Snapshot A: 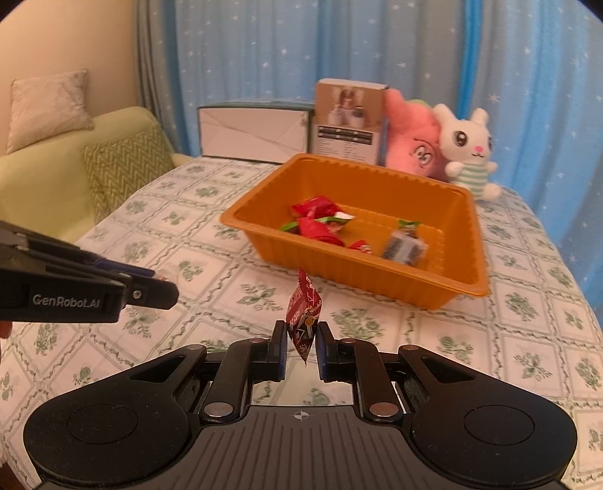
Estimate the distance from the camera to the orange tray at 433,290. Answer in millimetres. The depth is 239 millimeters.
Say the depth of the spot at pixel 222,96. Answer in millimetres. Approximately 1021 millimeters.
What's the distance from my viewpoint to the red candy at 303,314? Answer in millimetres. Somewhere near 125 millimeters.
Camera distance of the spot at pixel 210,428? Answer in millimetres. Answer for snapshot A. It's roughly 50 millimeters from the lens.
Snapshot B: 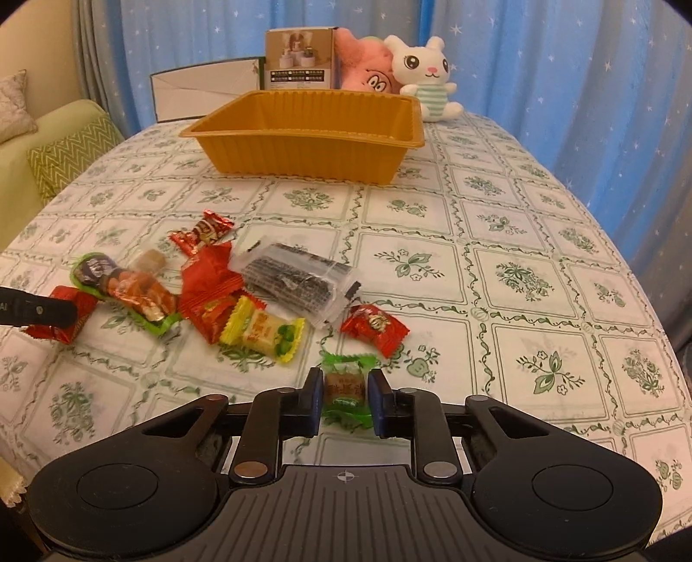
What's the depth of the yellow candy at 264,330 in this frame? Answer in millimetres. 185 millimeters, roughly.
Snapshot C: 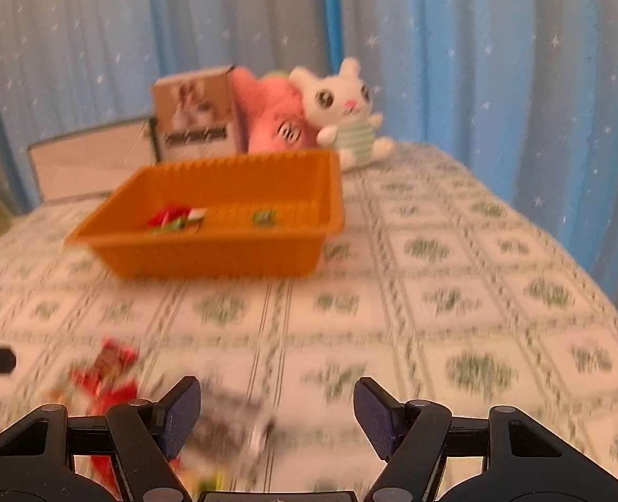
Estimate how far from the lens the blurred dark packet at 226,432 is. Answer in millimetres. The blurred dark packet at 226,432 sits about 199 millimeters away.
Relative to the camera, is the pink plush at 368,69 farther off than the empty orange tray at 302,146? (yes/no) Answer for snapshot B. Yes.
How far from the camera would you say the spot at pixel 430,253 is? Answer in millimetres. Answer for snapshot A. 344 millimeters from the camera.
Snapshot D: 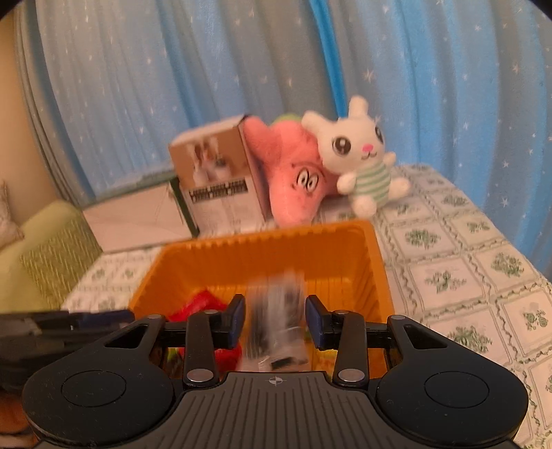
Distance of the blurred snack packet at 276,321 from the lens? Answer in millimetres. Its depth is about 130 millimeters.
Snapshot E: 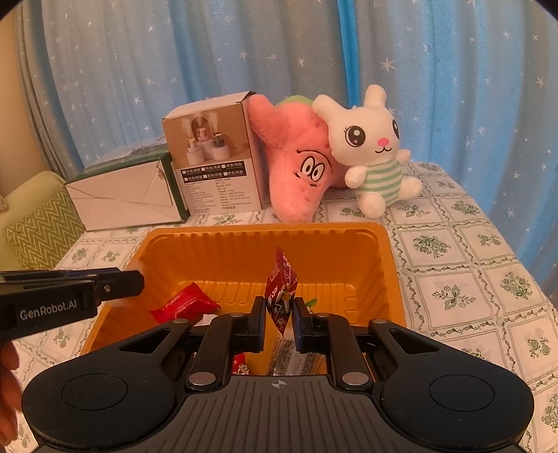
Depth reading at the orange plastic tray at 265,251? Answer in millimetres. It's 277 millimeters away.
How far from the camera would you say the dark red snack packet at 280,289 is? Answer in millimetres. It's about 126 millimeters away.
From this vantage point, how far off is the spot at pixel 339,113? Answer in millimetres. Its depth is about 330 millimeters.
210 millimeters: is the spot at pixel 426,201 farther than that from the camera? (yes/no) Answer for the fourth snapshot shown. Yes.
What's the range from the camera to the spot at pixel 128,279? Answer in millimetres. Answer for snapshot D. It's 422 millimeters away.
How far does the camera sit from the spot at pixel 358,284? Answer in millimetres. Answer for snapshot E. Maybe 265 millimeters.
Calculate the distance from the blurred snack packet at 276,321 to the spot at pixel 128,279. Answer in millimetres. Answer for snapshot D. The distance is about 401 millimeters.
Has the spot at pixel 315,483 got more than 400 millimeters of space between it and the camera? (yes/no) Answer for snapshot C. No.
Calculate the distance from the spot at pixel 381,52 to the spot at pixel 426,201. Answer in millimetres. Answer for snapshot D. ~333 millimeters
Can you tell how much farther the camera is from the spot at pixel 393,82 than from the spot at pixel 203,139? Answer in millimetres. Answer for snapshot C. I'd say 120 millimeters.
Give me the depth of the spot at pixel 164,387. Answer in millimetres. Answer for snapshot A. 62 millimeters from the camera.
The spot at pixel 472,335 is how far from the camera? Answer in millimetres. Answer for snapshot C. Estimated at 283 millimeters.
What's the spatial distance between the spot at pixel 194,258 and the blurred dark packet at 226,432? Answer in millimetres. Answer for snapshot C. Around 189 millimeters, point to point.
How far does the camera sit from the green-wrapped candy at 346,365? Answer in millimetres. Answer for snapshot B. Roughly 142 millimeters from the viewpoint.
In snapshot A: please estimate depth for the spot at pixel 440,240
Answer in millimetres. 363 millimeters or so.
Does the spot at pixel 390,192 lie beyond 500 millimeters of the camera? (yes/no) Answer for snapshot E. No.
